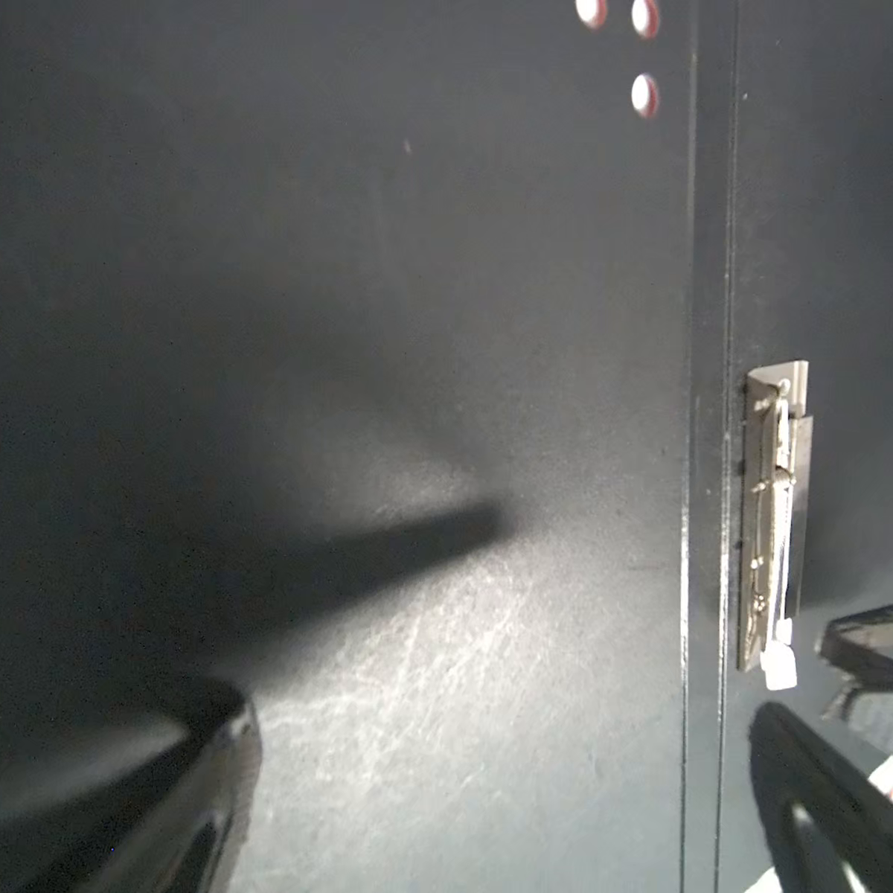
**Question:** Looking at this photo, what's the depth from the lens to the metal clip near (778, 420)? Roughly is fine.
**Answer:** 152 millimetres

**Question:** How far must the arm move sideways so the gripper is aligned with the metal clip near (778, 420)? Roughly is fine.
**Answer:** 85 millimetres to the right

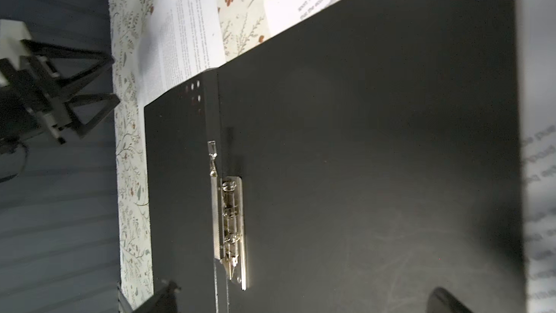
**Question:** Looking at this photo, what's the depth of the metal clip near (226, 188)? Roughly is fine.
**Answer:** 243 millimetres

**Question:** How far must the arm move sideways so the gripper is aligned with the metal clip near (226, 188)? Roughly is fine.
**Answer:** 70 millimetres to the left

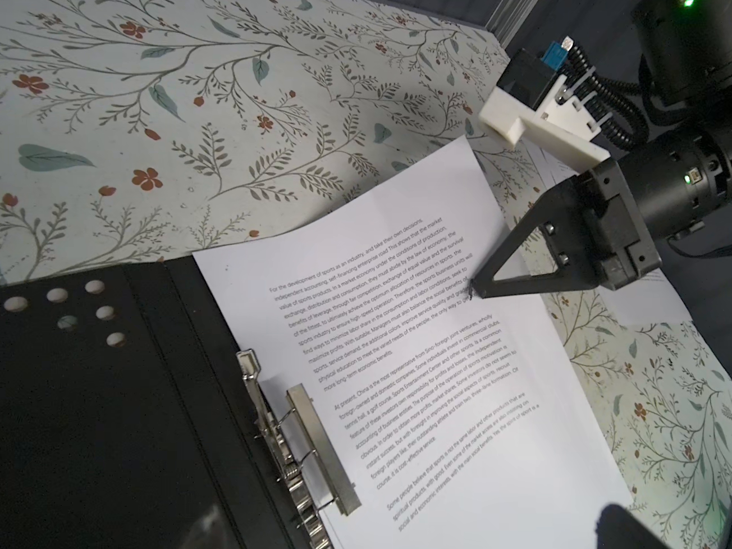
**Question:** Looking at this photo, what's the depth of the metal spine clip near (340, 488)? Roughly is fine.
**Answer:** 194 millimetres

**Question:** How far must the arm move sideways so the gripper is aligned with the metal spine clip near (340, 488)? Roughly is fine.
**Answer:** 34 millimetres to the left

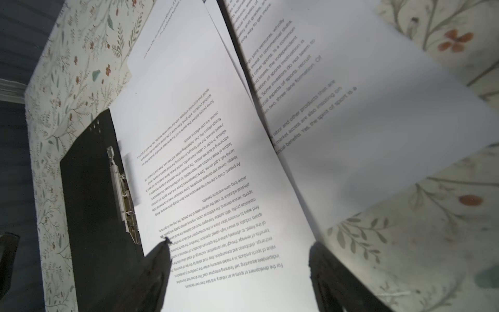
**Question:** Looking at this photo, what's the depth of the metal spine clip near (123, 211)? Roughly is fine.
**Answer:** 221 millimetres

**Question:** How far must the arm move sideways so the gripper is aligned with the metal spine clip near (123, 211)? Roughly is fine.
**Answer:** 145 millimetres to the left

